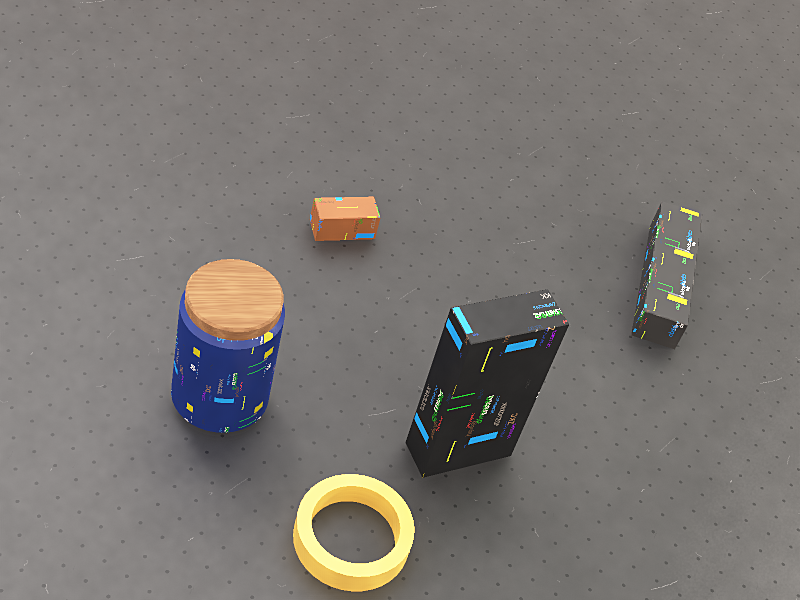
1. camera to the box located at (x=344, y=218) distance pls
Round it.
1.3 metres
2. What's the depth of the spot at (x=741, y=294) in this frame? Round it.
1.4 metres
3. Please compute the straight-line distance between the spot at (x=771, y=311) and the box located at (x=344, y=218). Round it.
0.5 metres
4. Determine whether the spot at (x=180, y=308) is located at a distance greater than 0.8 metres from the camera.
Yes
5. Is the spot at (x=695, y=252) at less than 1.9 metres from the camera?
Yes
